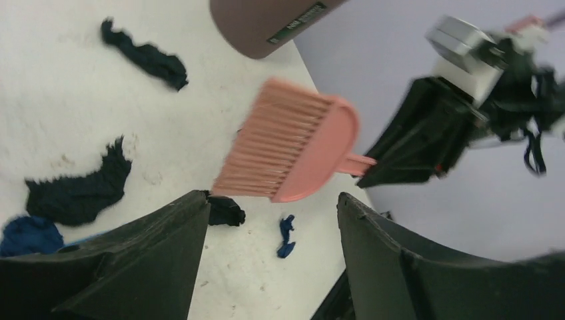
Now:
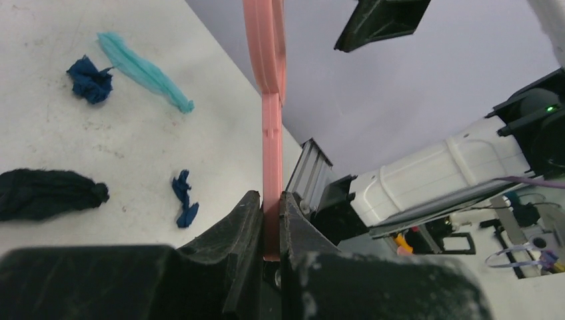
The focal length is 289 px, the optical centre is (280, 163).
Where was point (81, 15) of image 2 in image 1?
[251, 93]
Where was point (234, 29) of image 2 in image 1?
hidden
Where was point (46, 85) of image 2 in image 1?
[226, 139]
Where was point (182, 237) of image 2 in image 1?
[278, 264]
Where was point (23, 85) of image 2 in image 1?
[216, 138]
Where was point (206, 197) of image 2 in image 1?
[300, 239]
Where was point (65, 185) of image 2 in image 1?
[226, 207]
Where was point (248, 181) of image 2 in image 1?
[331, 234]
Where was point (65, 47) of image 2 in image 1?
[240, 115]
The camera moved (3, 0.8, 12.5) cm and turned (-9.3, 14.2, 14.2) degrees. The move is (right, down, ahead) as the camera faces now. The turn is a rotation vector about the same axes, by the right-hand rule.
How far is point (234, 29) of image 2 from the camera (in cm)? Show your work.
Same point in image 1: hidden, so can't triangulate
Depth by eye ≈ 61.5 cm
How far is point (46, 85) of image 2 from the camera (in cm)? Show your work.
Same point in image 1: (226, 139)
Lens distortion: small
With the camera's turn undone = (226, 139) rotated by (9.3, -14.2, -14.2) degrees = (134, 112)
Disparity in x = 134 − 46 = 88 px
Pixels from centre = 134 − 280 = -146 px
Depth = (focal length × move right − pixels from centre × move ahead) ÷ disparity = (289 × 3 − (-146) × 12.5) ÷ 88 = (867 − (-1825)) ÷ 88 = 2692 ÷ 88 = 30.6 cm
